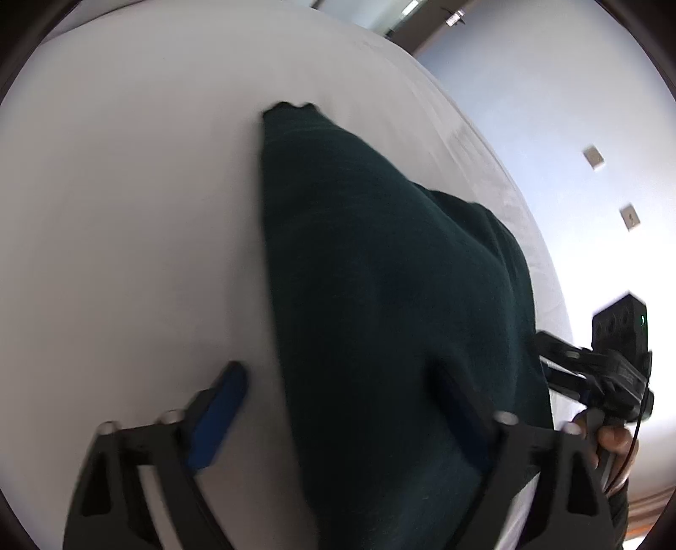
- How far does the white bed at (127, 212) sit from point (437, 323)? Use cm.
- 18.4 centimetres
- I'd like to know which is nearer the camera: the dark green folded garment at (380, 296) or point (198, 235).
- the dark green folded garment at (380, 296)
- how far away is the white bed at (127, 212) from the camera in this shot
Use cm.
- 11.4 centimetres
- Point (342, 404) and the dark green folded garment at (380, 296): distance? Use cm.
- 4.5 centimetres
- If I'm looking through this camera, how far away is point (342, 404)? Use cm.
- 9.1 centimetres
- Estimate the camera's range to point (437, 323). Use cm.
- 10.9 centimetres
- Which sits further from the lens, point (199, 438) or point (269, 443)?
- point (269, 443)
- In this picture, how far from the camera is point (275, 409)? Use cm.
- 11.8 centimetres
